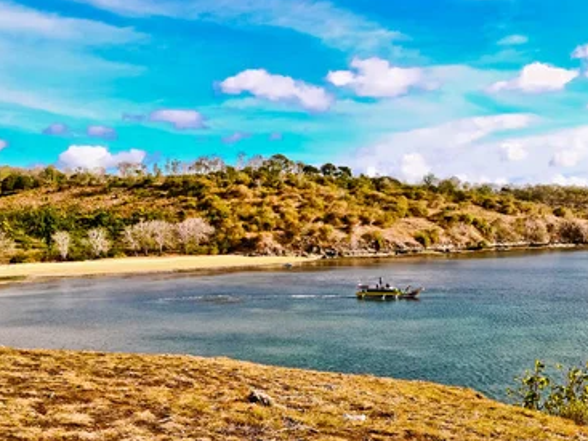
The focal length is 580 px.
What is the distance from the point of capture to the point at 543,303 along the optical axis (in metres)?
58.3

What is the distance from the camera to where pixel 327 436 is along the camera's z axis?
16.6 meters

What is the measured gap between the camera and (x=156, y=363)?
1043 inches

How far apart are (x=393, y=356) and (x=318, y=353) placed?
475cm

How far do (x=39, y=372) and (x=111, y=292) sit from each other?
5244cm

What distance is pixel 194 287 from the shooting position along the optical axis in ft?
256

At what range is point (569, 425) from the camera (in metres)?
19.9

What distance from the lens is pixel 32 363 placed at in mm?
23981

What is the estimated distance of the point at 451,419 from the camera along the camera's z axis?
19443 mm

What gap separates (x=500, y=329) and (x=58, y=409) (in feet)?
117

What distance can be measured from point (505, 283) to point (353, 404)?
62.7 meters

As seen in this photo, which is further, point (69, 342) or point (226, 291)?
point (226, 291)

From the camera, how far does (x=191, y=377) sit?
23.6 m

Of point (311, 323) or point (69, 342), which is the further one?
point (311, 323)

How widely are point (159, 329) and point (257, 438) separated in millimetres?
32141

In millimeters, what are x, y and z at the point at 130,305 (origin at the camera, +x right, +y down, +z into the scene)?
(-17420, 9067, 61134)

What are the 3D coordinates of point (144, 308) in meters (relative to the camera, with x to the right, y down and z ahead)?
(-15.31, 9.07, 58.99)

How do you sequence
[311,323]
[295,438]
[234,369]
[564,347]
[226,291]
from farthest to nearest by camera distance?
[226,291], [311,323], [564,347], [234,369], [295,438]

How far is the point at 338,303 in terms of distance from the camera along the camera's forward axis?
204 ft

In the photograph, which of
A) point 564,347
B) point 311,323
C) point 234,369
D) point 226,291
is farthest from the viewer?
point 226,291

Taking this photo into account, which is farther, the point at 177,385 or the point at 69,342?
the point at 69,342

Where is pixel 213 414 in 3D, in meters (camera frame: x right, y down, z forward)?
(-2.54, 6.13, 18.22)

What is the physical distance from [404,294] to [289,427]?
50.3 meters
